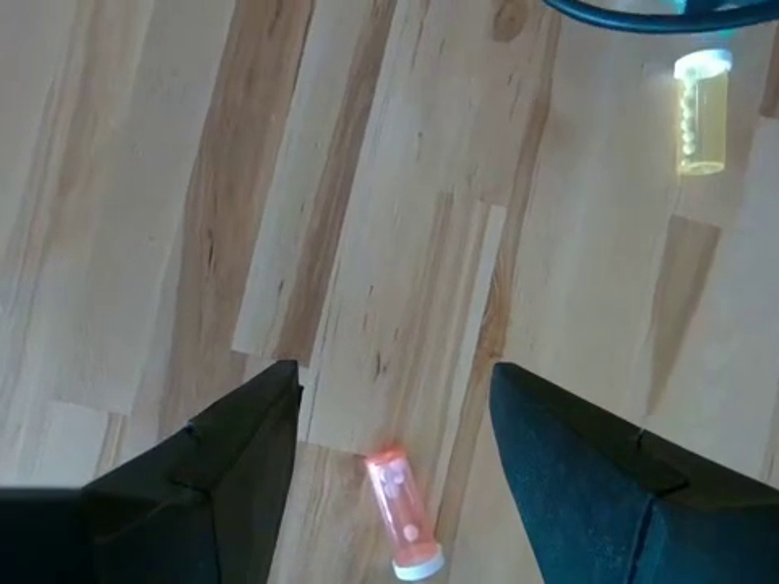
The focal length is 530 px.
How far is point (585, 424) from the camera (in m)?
0.077
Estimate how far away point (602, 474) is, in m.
0.068
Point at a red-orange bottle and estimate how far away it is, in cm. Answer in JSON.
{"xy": [401, 519], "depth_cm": 28.7}
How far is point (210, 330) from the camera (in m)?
0.289
